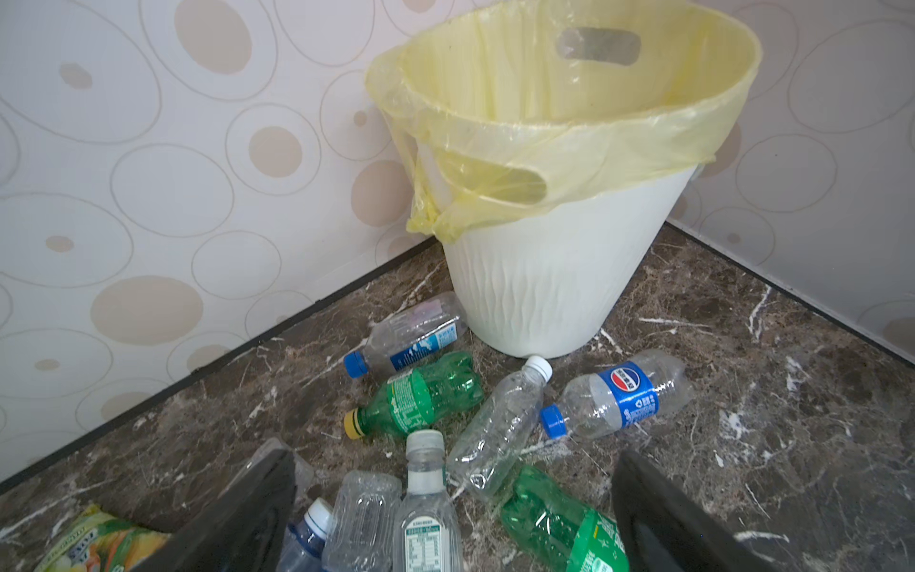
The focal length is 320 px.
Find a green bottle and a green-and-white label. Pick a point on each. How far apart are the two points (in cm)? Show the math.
Green bottle: at (436, 390), depth ≈ 34.6 cm
Green-and-white label: at (427, 541), depth ≈ 26.8 cm
Gap across the image ≈ 9.5 cm
Depth gap = 34.6 − 26.8 = 7.8 cm
Total distance = √(gap across the image² + depth gap²) = √(9.5² + 7.8²) = 12.3 cm
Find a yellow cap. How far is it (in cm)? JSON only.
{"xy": [350, 423], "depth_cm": 36.3}
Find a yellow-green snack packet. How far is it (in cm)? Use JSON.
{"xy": [103, 543], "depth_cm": 32.1}
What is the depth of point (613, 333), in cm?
43.0
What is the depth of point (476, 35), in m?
0.341
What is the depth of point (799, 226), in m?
0.453
